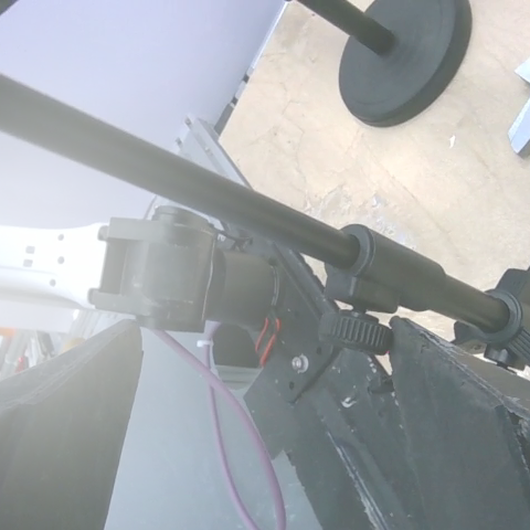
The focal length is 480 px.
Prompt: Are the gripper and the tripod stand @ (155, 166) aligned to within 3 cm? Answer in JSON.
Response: {"answer": false}

